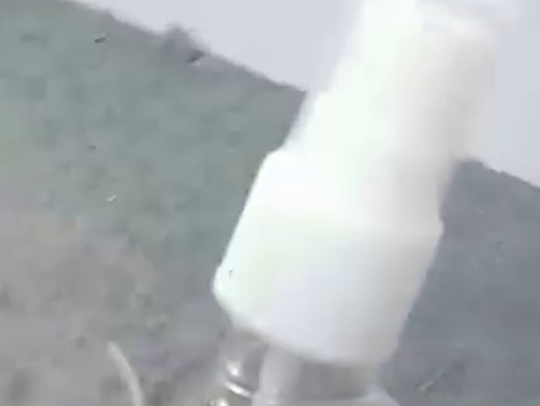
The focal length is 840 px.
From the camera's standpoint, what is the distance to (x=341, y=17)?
492mm

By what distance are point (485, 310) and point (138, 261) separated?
0.159m

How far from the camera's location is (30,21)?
0.585 metres

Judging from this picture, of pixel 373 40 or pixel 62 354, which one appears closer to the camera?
pixel 373 40

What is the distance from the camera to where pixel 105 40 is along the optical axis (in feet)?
1.858

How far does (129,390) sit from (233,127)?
20.5 cm

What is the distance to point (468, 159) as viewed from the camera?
476 mm

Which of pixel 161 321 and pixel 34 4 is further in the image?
pixel 34 4

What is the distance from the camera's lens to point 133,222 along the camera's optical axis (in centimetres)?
40.9

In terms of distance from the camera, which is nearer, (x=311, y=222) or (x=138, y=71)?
(x=311, y=222)

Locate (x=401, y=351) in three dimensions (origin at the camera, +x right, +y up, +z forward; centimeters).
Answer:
(5.5, -6.2, 34.7)

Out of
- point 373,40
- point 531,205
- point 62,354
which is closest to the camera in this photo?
point 373,40

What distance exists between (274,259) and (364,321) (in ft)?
0.036

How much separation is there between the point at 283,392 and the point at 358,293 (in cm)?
1.5

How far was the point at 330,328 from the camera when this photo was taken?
0.082 m

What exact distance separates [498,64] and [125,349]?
9.68 inches

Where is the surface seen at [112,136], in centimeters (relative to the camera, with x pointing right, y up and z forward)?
(-8.5, 3.5, 47.1)

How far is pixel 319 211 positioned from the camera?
80 millimetres

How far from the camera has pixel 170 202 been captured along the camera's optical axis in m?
0.425

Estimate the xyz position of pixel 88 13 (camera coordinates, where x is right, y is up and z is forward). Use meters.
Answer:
(-0.122, 0.126, 0.598)

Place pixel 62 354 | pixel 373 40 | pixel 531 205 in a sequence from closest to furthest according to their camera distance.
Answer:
pixel 373 40, pixel 62 354, pixel 531 205

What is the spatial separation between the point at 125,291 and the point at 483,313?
15.9 cm

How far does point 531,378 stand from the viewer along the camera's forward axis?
33.8 centimetres
